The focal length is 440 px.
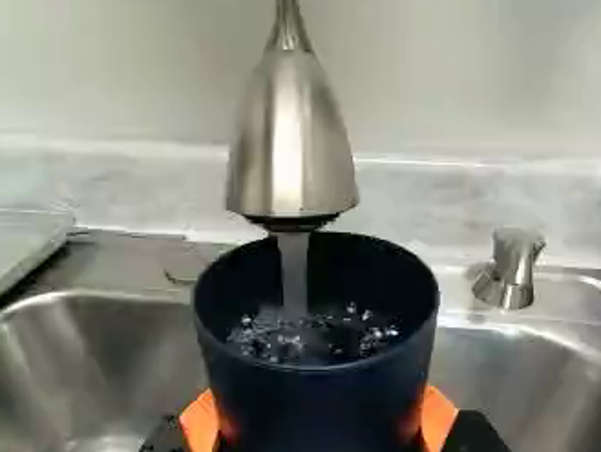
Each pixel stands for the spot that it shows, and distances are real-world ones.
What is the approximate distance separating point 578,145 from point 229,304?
1.366 feet

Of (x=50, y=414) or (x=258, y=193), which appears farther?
(x=50, y=414)

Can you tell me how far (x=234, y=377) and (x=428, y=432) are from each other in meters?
0.073

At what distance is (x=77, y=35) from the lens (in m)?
0.474

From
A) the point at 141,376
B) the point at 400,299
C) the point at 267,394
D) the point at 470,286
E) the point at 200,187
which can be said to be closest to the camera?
the point at 267,394

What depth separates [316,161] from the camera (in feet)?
0.533

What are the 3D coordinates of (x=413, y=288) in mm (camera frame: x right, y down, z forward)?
(39, 22, 148)

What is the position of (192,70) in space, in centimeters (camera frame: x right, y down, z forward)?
(-10.5, -14.5, 47.0)

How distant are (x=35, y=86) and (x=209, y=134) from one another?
0.188 metres

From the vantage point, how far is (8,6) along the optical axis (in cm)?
47.4

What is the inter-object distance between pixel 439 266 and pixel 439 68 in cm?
18.2

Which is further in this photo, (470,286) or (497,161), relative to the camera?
(497,161)

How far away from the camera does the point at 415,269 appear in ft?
0.481

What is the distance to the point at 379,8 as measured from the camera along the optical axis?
42.2 centimetres

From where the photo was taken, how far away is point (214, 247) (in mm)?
475

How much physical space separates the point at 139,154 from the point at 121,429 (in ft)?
0.976

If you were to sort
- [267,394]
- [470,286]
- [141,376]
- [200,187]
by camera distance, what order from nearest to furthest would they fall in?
1. [267,394]
2. [470,286]
3. [141,376]
4. [200,187]

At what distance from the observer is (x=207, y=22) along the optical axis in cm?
45.0

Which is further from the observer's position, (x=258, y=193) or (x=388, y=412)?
(x=258, y=193)

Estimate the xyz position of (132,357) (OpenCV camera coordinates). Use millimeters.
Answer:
(-170, 133, 426)

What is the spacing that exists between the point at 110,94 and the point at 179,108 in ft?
0.240

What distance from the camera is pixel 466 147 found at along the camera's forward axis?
454 millimetres

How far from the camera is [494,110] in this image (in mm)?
438
